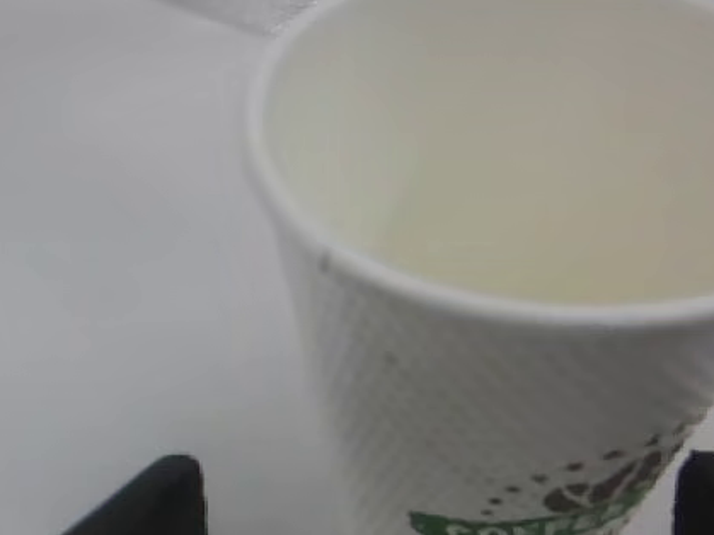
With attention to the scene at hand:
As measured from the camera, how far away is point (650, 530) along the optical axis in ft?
0.654

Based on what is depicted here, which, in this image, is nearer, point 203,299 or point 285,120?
point 285,120

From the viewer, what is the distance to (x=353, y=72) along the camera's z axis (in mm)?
143

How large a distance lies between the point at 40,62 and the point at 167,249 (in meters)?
0.136

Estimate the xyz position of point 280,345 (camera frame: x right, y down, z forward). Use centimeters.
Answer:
(-2.2, 2.3, 24.5)

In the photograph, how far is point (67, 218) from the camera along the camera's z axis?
28.7cm

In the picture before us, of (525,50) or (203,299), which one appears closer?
(525,50)

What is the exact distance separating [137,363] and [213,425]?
3.2 centimetres

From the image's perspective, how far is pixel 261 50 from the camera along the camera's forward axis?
0.376 meters

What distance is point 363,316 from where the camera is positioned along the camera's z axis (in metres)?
0.100

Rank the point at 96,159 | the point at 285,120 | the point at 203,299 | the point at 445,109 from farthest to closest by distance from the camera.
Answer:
the point at 96,159 → the point at 203,299 → the point at 445,109 → the point at 285,120

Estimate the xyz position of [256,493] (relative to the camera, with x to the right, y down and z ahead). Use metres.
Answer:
(-0.025, 0.056, 0.208)

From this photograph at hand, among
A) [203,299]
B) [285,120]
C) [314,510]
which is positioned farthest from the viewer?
[203,299]

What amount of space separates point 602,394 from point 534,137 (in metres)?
0.073

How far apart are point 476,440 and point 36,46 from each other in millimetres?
324

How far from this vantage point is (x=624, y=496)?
0.433ft

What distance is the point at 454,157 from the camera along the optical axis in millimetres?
164

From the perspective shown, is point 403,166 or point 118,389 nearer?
point 403,166

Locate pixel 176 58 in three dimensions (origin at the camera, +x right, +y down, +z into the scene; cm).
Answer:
(-7.6, -8.8, 36.8)

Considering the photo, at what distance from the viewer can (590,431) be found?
0.109 metres

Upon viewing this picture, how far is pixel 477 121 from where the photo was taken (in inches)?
6.32

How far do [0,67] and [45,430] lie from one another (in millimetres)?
195
